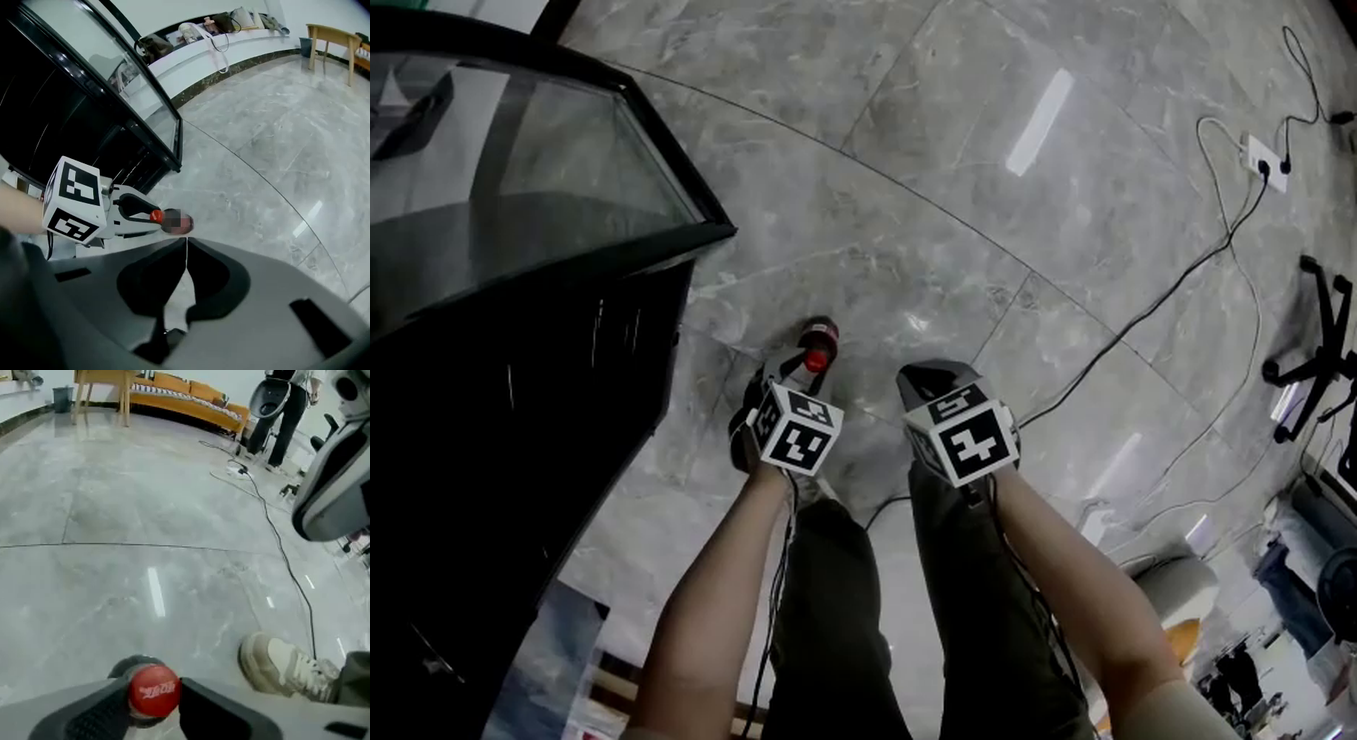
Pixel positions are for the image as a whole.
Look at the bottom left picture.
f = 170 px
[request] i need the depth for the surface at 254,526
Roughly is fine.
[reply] 674 mm
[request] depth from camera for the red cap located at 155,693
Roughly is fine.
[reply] 82 mm
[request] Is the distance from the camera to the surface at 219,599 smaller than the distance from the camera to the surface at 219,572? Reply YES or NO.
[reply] YES
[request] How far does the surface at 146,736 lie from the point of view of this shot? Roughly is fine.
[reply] 153 mm
